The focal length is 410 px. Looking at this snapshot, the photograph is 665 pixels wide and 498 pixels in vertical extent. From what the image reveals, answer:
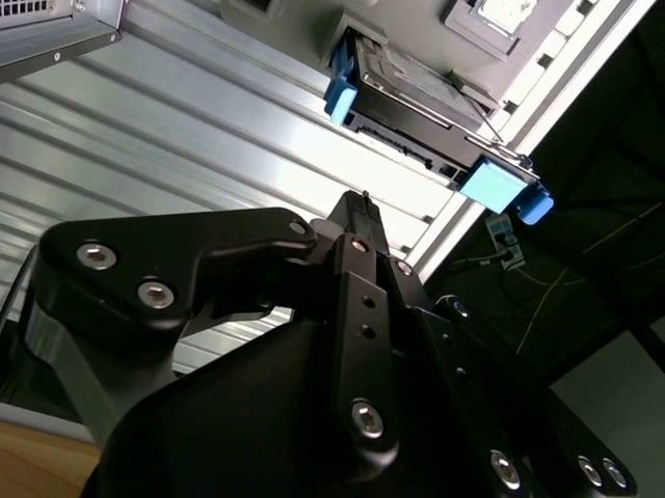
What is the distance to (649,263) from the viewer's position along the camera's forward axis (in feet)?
4.675

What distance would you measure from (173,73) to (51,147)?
0.136m

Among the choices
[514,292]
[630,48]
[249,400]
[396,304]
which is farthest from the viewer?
[514,292]

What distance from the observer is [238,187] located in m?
0.376

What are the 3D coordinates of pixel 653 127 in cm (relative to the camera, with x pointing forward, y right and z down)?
(114.5, 90.7, -33.9)

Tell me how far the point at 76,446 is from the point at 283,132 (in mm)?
911

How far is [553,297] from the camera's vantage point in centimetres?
151.8

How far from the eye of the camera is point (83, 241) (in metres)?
0.074

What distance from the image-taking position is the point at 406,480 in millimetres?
66

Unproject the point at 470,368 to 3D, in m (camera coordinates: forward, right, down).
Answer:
(0.088, 0.030, 0.026)

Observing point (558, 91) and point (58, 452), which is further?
point (58, 452)

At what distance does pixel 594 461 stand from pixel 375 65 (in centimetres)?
18.1

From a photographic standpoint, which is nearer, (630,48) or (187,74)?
(187,74)

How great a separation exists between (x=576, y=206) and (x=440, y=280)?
19.70 inches

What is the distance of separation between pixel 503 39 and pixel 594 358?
1.752 metres

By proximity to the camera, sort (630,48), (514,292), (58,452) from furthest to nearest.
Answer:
1. (514,292)
2. (630,48)
3. (58,452)

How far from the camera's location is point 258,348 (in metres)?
0.078

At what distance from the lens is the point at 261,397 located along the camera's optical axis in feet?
0.224

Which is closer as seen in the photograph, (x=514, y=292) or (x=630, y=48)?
(x=630, y=48)

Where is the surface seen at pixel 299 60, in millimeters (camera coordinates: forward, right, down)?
(311, -24, -142)

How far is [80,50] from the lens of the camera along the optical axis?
10.06 inches

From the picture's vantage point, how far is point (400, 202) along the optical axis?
0.383 meters

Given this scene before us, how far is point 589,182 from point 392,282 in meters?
1.386
